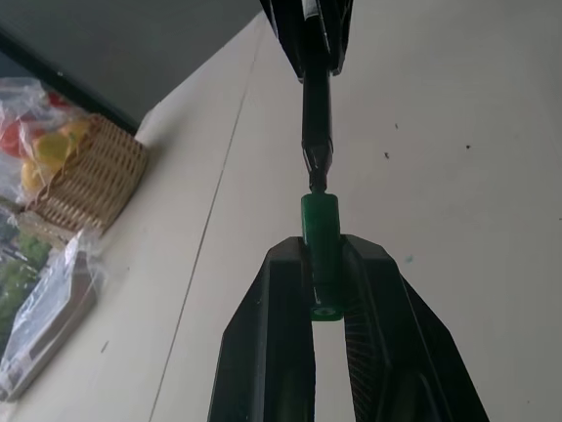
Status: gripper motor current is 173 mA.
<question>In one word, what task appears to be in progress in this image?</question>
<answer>Manipulation</answer>
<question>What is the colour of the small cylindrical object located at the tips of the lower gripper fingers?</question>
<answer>Dark green</answer>
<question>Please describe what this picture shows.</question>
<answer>The picture shows black gripper fingers at a small cylindrical object beneath a slender dark item, above a pale tabletop with a wicker basket and a tray at the left.</answer>
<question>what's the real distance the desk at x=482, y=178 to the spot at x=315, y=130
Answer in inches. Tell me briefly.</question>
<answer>Around 4.1 inches, point to point.</answer>
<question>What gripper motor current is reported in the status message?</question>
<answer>The reported gripper motor current is 173 mA.</answer>
